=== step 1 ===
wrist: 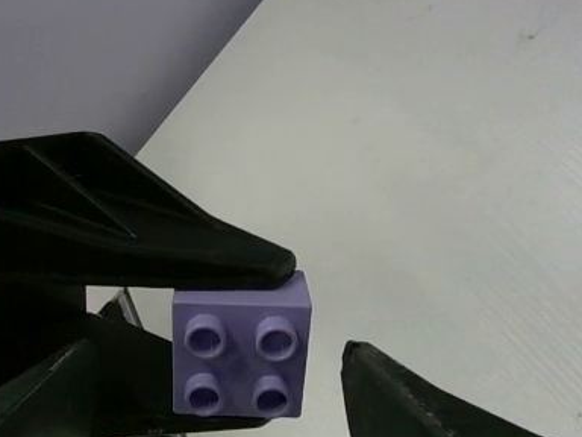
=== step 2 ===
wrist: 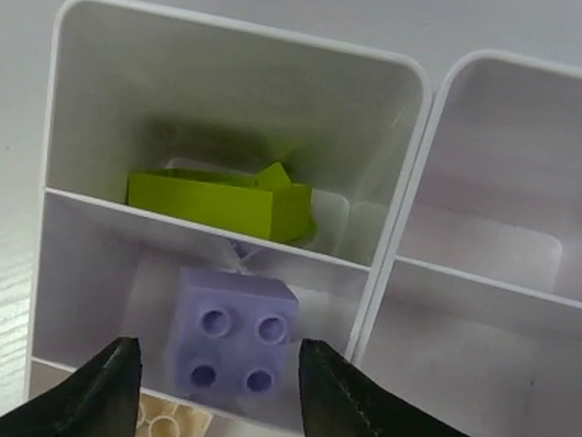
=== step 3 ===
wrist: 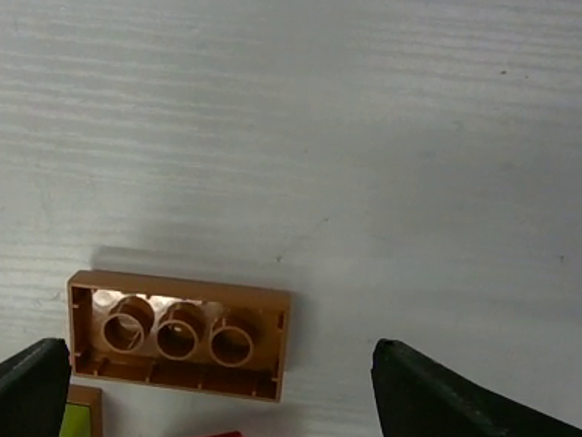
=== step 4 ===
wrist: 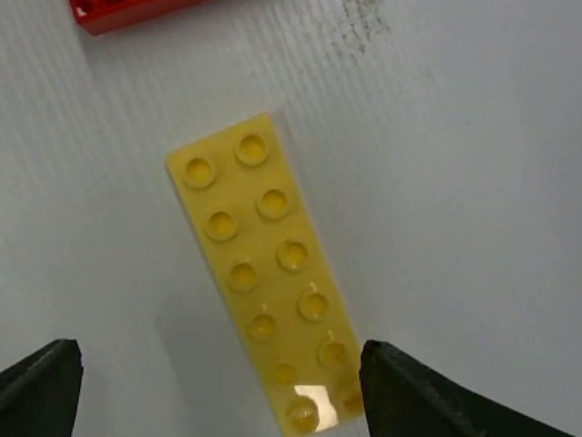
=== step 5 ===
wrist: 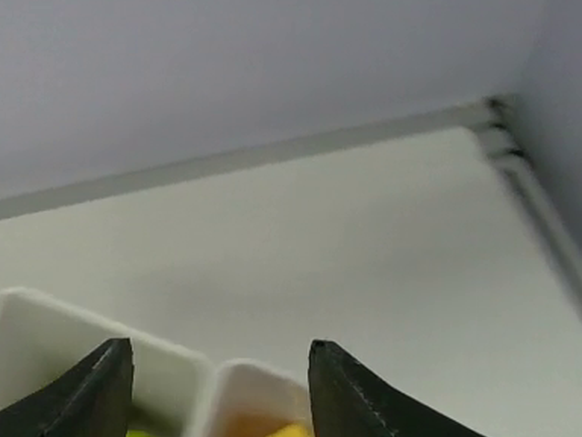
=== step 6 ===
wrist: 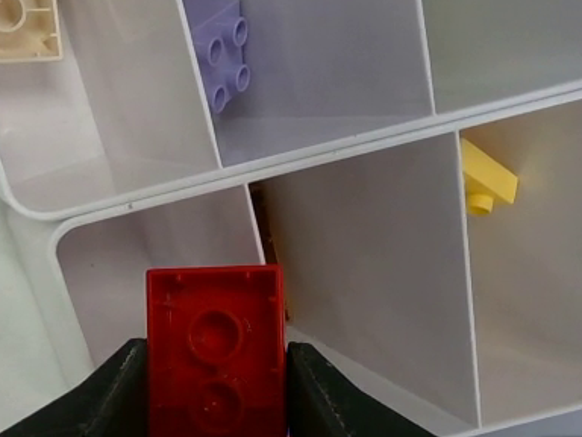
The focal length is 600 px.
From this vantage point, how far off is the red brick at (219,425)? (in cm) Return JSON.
{"answer_cm": 12.6}

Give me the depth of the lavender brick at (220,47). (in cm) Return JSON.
{"answer_cm": 18.9}

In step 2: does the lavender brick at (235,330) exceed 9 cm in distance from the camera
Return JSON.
{"answer": true}

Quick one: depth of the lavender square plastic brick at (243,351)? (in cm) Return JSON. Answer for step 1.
{"answer_cm": 13.7}

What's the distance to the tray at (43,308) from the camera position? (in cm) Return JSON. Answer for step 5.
{"answer_cm": 21.9}

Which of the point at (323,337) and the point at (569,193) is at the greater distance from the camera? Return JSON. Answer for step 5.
{"answer": "point at (569,193)"}

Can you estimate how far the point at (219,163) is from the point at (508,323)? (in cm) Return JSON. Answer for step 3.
{"answer_cm": 9.3}

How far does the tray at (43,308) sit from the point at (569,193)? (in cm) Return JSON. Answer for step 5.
{"answer_cm": 37.2}

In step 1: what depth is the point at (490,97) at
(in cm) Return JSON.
{"answer_cm": 45.7}

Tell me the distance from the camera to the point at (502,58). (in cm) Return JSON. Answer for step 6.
{"answer_cm": 18.4}

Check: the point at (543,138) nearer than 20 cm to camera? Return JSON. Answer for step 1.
{"answer": false}

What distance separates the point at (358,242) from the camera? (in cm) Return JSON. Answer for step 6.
{"answer_cm": 20.1}

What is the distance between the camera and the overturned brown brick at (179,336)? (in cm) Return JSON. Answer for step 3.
{"answer_cm": 17.3}

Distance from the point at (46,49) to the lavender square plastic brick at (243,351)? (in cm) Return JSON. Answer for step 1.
{"answer_cm": 58.7}

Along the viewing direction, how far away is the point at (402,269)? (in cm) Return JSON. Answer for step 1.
{"answer_cm": 44.7}

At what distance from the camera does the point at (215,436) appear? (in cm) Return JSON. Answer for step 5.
{"answer_cm": 21.8}

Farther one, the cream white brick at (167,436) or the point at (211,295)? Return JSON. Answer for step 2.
{"answer": "cream white brick at (167,436)"}

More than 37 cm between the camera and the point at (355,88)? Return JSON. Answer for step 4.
{"answer": false}

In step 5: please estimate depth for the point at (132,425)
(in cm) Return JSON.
{"answer_cm": 30.1}

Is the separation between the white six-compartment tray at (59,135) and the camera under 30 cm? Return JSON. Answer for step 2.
{"answer": true}

